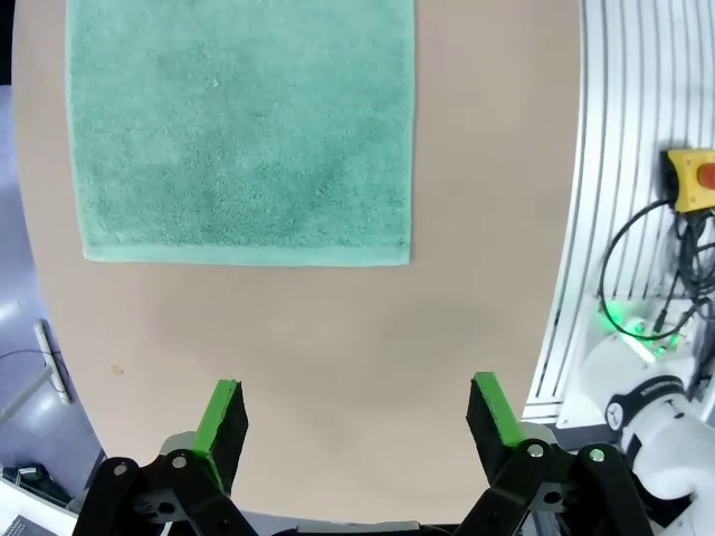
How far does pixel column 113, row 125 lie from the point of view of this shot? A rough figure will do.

33 cm

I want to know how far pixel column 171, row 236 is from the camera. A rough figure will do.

37 cm

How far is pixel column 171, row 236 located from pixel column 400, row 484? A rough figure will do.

41 cm

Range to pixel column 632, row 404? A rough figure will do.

41 cm

